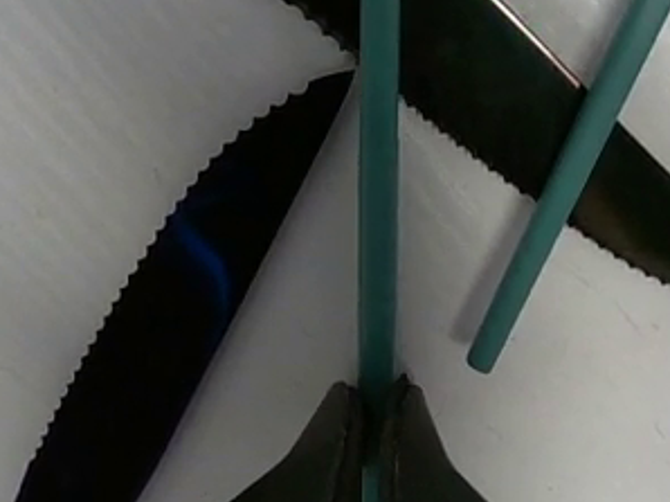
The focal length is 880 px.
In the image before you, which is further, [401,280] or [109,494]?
[109,494]

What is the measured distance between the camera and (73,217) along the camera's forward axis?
13.8 centimetres

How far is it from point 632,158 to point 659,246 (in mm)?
15

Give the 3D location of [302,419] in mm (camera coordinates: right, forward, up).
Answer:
(-5, 151, -29)

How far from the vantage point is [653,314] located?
137 millimetres

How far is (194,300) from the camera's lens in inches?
5.57

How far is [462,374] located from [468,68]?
0.051m

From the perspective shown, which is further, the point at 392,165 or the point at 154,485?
the point at 154,485

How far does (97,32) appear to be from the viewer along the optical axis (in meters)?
0.126

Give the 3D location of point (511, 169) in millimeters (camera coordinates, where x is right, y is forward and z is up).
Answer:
(26, 128, 12)

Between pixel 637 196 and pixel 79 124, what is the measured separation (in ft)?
0.270

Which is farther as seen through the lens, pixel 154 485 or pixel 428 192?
pixel 154 485

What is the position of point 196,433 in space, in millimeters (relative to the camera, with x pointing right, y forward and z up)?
(-24, 153, -32)

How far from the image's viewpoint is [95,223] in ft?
0.454

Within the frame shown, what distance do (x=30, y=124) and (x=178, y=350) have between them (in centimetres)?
4.1

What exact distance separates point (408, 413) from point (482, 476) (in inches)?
1.36

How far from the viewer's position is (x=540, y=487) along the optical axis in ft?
0.500

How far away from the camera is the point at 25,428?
0.156 m

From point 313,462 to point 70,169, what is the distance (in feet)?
0.197

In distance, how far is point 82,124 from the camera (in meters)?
0.132

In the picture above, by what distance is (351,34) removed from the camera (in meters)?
0.122
